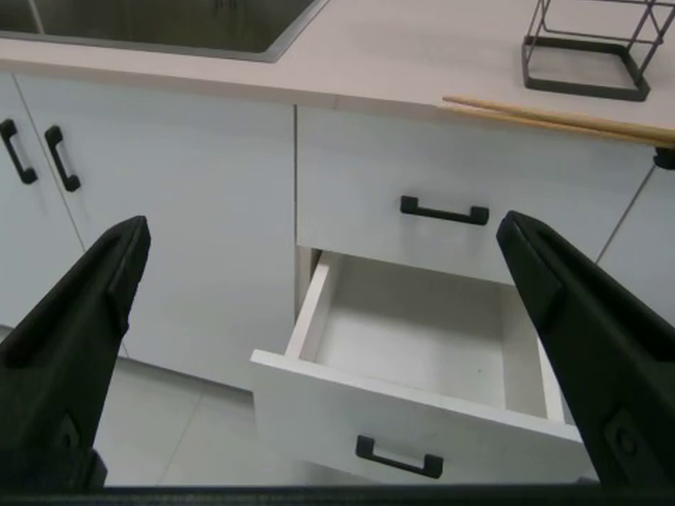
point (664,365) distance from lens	8.4 cm.
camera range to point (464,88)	51.6 cm.
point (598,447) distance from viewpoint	9.5 cm.
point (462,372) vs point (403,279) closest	Point (462,372).
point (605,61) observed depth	58.4 cm.
